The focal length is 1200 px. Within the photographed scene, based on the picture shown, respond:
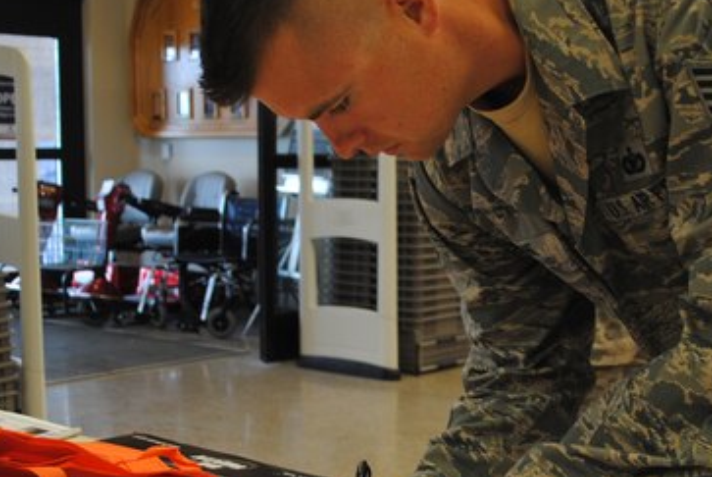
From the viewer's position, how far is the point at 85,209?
33.3 feet

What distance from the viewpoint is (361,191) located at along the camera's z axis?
6.77 m

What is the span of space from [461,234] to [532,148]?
19 centimetres

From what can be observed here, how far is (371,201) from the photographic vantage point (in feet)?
21.7

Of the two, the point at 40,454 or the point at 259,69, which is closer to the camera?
the point at 259,69

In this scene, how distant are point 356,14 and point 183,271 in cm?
763

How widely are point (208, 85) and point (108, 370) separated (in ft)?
19.2

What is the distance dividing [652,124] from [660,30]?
0.28 feet

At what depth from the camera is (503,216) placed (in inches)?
51.3

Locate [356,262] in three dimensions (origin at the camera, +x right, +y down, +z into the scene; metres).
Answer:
(0.00, 0.14, 6.83)

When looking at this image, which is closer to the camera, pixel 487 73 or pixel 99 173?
pixel 487 73

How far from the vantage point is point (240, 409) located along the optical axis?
564 cm

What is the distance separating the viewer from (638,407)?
105cm

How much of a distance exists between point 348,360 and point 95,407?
4.97 feet

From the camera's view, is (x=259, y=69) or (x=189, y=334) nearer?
(x=259, y=69)

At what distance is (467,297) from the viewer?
144 cm

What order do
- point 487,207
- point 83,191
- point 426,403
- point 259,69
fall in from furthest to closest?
point 83,191 > point 426,403 > point 487,207 > point 259,69

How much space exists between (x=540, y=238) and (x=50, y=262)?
27.9ft

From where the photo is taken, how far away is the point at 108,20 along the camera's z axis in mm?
10801

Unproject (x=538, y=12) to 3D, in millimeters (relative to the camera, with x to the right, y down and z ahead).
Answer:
(173, -213, 1146)

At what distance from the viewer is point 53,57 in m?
10.6

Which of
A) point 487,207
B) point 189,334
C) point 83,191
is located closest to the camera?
point 487,207

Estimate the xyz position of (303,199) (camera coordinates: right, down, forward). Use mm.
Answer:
(-288, -212, 6693)
